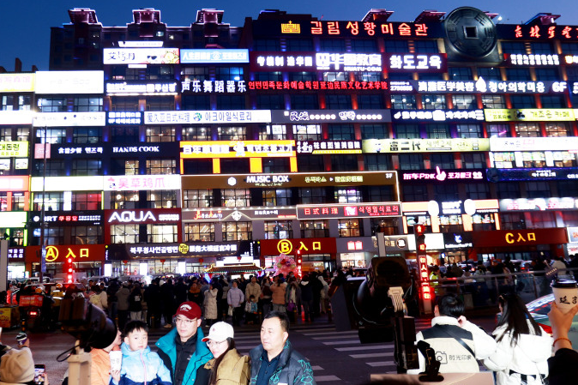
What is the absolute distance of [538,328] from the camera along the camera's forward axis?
530cm

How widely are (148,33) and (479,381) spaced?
68008mm

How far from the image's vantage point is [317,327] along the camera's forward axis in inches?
774

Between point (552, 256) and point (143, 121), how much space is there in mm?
45056

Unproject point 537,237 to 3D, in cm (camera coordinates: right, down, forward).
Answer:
(2432, 439, 5566)

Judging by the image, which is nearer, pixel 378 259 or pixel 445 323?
pixel 378 259

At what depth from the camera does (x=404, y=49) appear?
210ft

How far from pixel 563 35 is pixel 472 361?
75.3 m

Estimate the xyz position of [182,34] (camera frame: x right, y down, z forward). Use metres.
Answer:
(-15.33, -22.64, 69.84)

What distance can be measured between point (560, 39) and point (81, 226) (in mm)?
62913

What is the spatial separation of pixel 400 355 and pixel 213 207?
50.2 m

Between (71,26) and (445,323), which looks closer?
(445,323)

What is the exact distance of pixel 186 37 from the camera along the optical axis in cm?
6942

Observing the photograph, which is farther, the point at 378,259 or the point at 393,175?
the point at 393,175

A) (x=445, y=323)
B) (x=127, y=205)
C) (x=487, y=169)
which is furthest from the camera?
(x=487, y=169)

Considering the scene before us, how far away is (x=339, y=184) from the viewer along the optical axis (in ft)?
186

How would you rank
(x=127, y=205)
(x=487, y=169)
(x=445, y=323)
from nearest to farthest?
(x=445, y=323), (x=127, y=205), (x=487, y=169)

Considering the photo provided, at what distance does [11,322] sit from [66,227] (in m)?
31.8

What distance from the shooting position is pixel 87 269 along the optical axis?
4982cm

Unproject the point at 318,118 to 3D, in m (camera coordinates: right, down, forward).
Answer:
(3.09, -8.45, 58.27)

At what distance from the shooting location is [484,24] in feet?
215

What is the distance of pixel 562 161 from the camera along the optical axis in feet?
215

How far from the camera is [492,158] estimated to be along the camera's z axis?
63.3 metres
